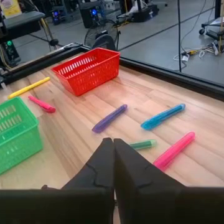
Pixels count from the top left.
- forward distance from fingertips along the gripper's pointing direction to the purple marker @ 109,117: 0.248 metres.
